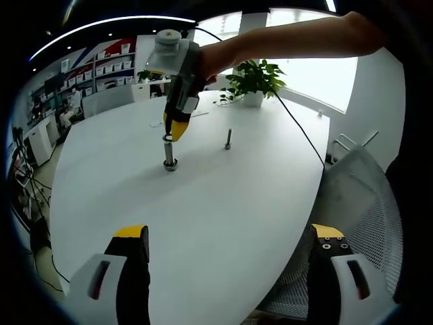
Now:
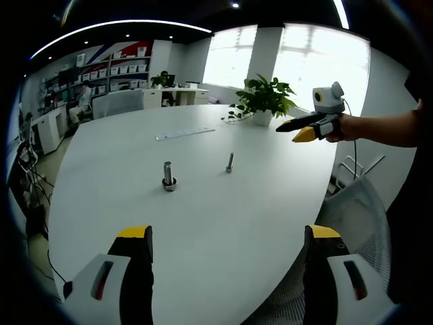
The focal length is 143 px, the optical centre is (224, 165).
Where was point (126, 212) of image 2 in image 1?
[129, 198]
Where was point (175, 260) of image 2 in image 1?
[185, 238]
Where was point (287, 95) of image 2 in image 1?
[276, 75]
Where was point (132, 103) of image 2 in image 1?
[121, 100]
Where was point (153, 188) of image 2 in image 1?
[154, 170]
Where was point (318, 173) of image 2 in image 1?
[314, 147]
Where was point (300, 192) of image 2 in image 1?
[299, 164]
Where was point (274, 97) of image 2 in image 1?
[264, 78]
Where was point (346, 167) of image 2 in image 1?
[341, 144]
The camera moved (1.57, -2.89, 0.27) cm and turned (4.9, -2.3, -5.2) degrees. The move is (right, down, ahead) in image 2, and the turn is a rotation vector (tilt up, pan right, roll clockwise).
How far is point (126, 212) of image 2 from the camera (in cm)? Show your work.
In image 1: (129, 198)
Lens distortion: too large to triangulate
Estimated depth ≈ 22.8 cm
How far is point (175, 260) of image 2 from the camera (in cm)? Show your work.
In image 1: (185, 238)
Lens distortion: too large to triangulate
Estimated depth ≈ 18.1 cm
